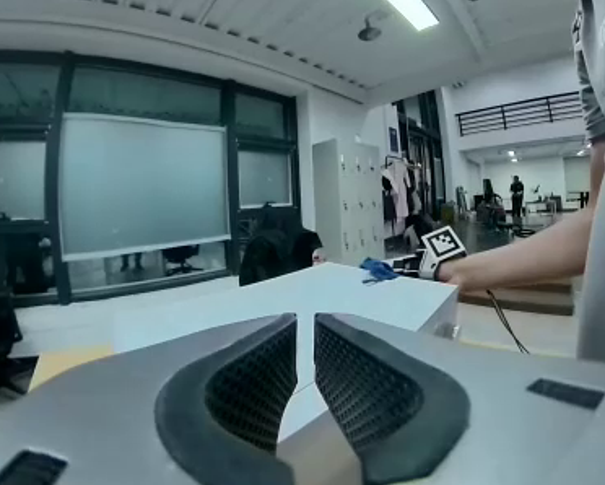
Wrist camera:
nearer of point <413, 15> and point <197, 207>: Point <413, 15>
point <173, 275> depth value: 248 cm
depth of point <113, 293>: 202 cm
